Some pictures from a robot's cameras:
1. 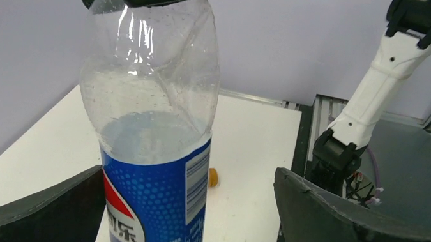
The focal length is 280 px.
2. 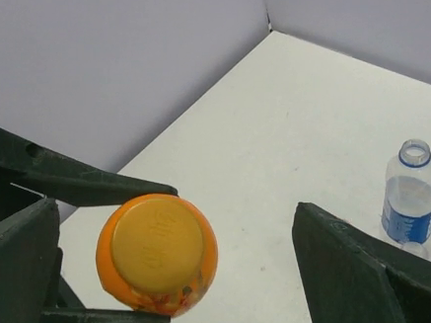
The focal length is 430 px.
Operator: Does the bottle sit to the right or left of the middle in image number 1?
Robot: left
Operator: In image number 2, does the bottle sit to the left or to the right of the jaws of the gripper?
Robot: right
